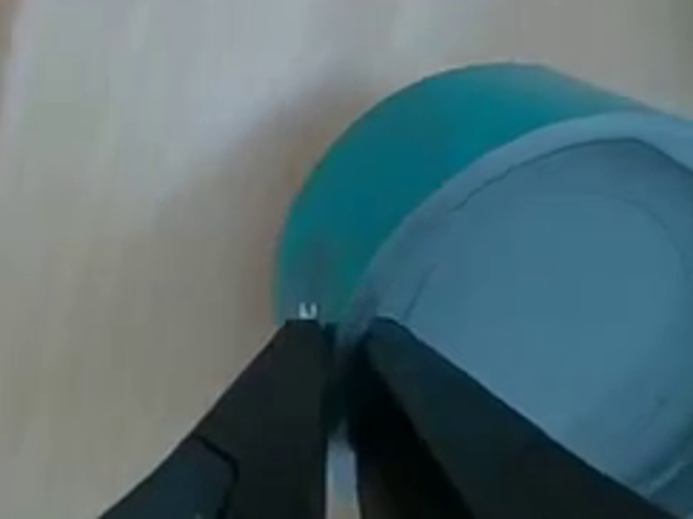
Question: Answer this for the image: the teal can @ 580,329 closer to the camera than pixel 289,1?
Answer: yes

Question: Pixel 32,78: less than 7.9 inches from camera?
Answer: no

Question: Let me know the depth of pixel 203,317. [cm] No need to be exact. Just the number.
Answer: 30

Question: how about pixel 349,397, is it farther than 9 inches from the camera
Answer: no

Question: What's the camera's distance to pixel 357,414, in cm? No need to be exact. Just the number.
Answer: 10

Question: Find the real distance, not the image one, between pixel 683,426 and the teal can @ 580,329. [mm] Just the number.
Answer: 24

